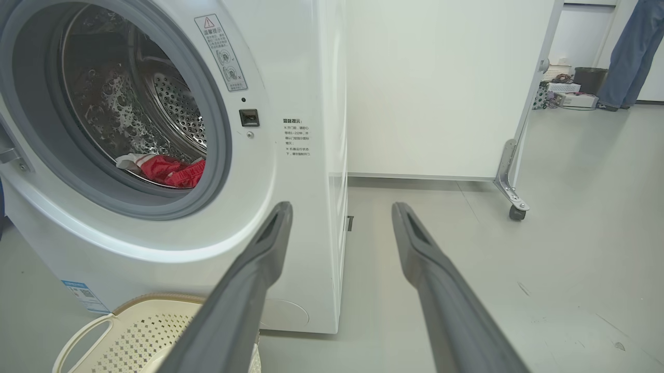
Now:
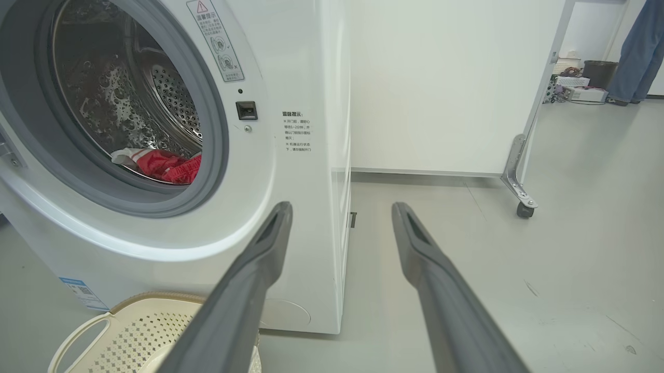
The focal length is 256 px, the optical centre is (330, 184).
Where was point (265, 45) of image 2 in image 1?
[267, 58]
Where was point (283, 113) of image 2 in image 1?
[284, 120]
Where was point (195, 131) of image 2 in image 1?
[195, 138]
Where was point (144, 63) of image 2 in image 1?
[146, 72]
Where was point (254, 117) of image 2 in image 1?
[256, 124]
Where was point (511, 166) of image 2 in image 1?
[503, 170]
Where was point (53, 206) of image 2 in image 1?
[58, 209]
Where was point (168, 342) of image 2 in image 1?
[169, 343]
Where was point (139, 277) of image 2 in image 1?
[141, 279]
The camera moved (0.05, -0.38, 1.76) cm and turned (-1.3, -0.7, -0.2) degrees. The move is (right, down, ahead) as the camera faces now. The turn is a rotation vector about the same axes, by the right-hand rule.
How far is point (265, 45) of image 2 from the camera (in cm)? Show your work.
Same point in image 1: (267, 58)
Lens distortion: small
Corrected for the turn = (267, 58) rotated by (1.3, 0.7, 0.2) degrees = (270, 51)
Shift in y = 51 - 45 = 6 px, too small to triangulate
Depth ~ 22.6 cm
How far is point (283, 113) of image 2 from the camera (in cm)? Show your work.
Same point in image 1: (284, 120)
Lens distortion: small
Corrected for the turn = (284, 120) rotated by (1.3, 0.7, 0.2) degrees = (287, 114)
Shift in x = 287 - 283 = 4 px, too small to triangulate
Depth ~ 25.8 cm
